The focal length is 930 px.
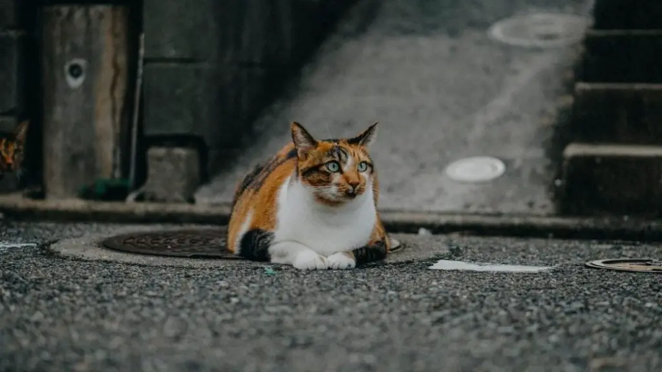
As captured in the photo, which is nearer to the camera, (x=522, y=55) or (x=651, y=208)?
(x=651, y=208)

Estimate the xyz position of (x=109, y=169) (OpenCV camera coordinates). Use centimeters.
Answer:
(-210, -16, 884)

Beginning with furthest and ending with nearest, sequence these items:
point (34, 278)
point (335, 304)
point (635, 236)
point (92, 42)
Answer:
1. point (92, 42)
2. point (635, 236)
3. point (34, 278)
4. point (335, 304)

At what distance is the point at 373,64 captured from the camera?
935 centimetres

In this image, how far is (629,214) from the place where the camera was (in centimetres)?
717

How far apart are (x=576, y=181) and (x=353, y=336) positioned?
431cm

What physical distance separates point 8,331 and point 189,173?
498 centimetres

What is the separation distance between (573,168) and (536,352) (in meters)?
4.26

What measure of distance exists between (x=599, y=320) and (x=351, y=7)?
23.4 ft

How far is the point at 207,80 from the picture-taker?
8375 mm

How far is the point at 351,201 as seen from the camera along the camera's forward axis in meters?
4.93

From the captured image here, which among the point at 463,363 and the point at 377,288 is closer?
the point at 463,363

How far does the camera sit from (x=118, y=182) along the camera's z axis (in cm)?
866

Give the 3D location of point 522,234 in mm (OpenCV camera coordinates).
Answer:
(1430, 365, 6973)

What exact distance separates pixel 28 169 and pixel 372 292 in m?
6.06

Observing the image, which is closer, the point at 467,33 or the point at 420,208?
the point at 420,208

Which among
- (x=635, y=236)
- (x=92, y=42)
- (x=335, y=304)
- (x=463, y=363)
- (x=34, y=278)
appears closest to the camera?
(x=463, y=363)

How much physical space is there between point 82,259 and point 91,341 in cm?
218

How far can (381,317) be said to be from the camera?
375 centimetres

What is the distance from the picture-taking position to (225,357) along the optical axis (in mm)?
3100

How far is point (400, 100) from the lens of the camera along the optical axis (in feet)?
29.1

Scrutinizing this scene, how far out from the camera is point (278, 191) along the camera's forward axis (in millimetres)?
5223

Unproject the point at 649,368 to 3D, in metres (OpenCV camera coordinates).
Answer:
(1.04, 0.60, 3.04)
